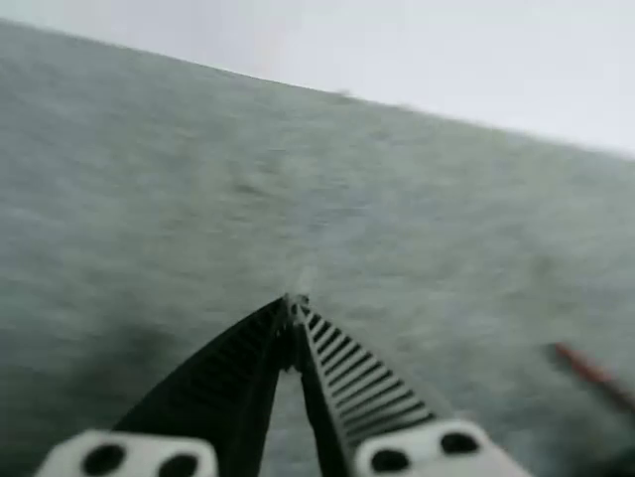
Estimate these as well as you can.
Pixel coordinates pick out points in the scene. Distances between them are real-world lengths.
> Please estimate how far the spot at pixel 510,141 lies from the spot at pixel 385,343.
27.9 cm.
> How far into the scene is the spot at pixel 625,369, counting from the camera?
24.5 cm.
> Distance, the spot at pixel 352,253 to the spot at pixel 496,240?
10.7 cm.
